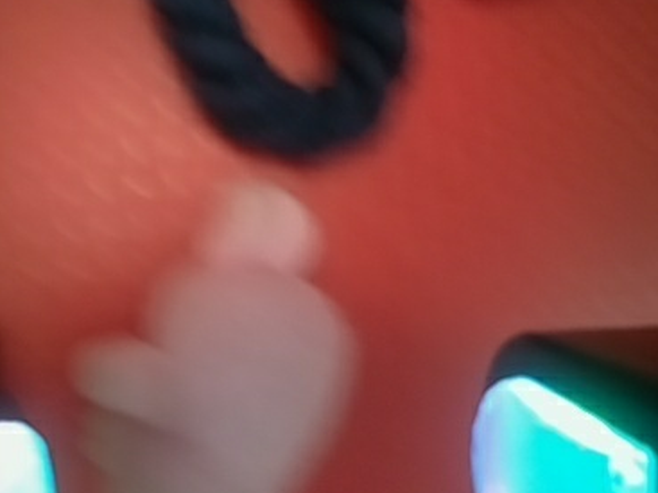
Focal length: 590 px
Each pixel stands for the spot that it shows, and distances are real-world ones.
| the point at (x=307, y=334) distance from the point at (x=171, y=158) | 5.2 centimeters |
| direct distance the point at (x=504, y=142)–the point at (x=160, y=239) | 8.8 centimeters |
| closer to camera (the point at (x=262, y=415) vs the point at (x=190, y=246)) | the point at (x=262, y=415) |
